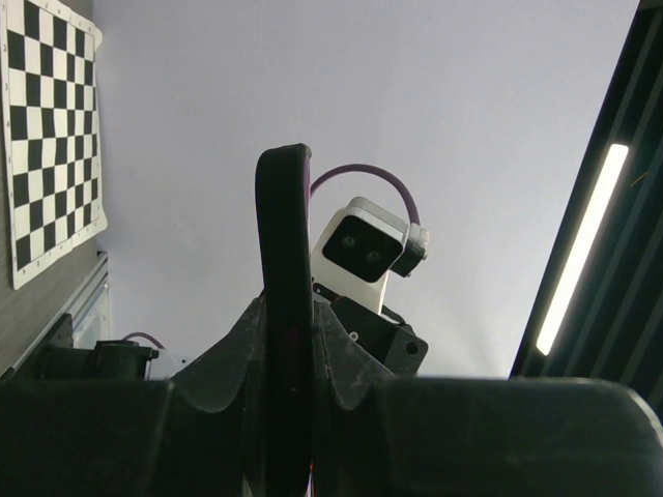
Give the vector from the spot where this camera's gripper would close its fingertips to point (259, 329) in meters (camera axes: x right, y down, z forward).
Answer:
(-0.002, 0.001, -0.042)

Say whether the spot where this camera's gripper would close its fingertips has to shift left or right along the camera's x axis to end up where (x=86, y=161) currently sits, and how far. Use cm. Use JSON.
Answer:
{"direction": "left", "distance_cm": 37.9}

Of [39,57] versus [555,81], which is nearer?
[39,57]

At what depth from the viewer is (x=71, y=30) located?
0.581 meters

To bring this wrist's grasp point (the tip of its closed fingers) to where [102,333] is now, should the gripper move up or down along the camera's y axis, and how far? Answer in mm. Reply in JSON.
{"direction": "down", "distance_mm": 150}

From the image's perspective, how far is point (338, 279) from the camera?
0.938ft

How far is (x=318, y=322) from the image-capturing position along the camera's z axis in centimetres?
11.2

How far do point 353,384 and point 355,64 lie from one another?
79.2cm

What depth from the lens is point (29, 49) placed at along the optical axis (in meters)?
0.470

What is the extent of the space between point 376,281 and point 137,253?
2.284 feet

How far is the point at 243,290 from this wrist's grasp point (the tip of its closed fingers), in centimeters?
78.6

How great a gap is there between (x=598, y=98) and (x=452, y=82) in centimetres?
29.1

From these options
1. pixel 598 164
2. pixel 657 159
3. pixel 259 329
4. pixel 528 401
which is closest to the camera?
pixel 528 401

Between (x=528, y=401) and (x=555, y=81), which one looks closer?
(x=528, y=401)

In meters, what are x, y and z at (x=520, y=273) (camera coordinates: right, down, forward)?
(0.407, 0.055, 1.001)

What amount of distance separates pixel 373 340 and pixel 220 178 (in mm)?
628

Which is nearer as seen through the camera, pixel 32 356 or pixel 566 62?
pixel 32 356

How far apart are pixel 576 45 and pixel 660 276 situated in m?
1.711

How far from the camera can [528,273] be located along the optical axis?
1.004 meters

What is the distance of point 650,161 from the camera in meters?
2.195

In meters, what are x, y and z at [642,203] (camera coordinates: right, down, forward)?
(1.423, -0.207, 2.156)

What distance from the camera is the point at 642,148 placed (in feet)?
7.253

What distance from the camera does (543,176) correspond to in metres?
0.923

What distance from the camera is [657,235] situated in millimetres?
2063

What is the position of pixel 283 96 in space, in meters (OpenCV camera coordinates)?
(-0.087, -0.269, 0.788)

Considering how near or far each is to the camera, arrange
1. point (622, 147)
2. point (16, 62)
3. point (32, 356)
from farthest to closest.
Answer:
point (622, 147) → point (32, 356) → point (16, 62)

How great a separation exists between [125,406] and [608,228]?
8.935ft
